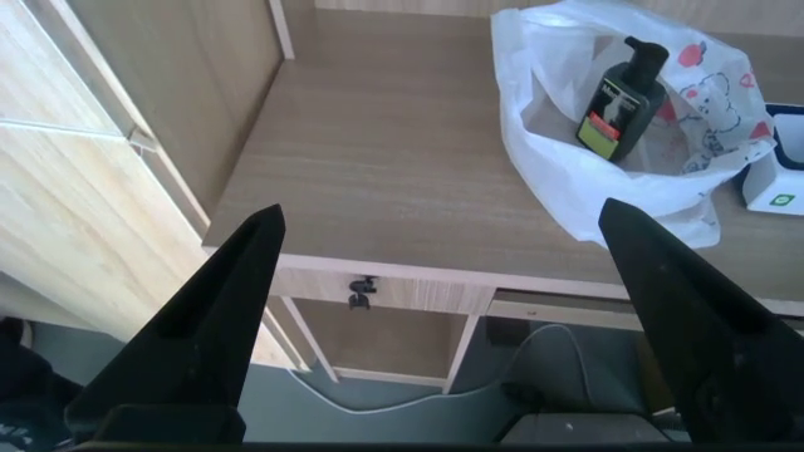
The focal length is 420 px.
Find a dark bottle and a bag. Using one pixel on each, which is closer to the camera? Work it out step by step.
Dark bottle: pixel (630, 96), depth ≈ 41.3 cm
Bag: pixel (559, 44), depth ≈ 45.9 cm
Compare the depths: 41.3 < 45.9
Closer: dark bottle
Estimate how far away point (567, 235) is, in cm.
42.8
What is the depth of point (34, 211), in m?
0.49
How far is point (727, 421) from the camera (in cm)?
7.9
